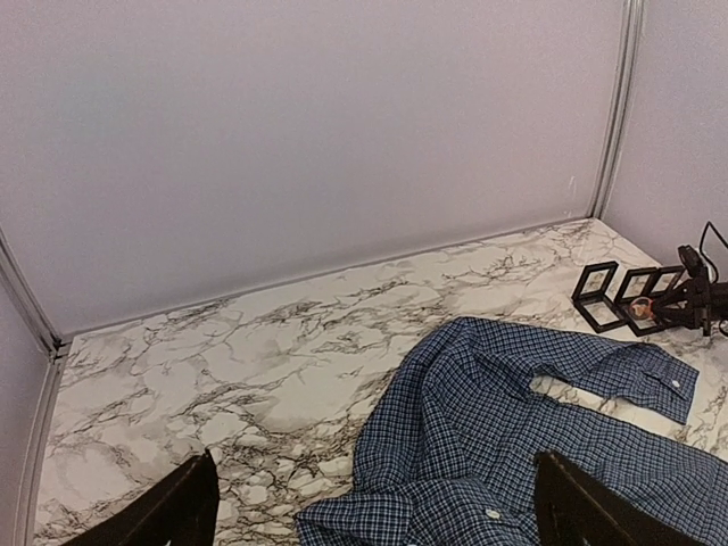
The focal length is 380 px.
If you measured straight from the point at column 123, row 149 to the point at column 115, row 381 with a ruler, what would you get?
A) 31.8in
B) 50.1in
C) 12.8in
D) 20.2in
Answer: C
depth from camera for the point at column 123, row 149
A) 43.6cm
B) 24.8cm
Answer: A
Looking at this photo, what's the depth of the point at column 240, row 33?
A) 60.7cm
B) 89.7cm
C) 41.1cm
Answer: C
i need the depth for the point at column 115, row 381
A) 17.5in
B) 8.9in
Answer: A
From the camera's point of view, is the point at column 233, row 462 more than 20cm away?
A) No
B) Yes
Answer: B
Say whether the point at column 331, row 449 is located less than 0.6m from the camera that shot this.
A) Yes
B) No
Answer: A
